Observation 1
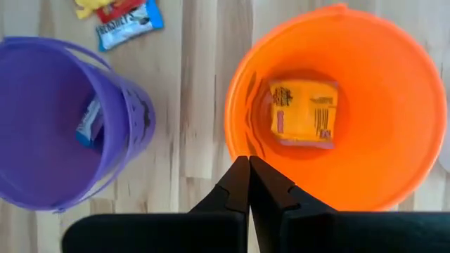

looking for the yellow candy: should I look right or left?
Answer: right
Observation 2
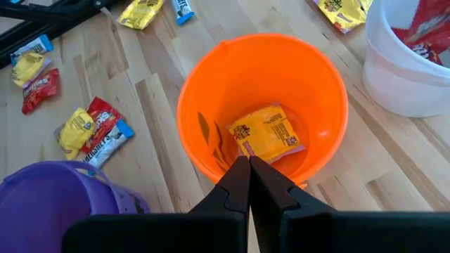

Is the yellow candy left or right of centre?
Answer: left
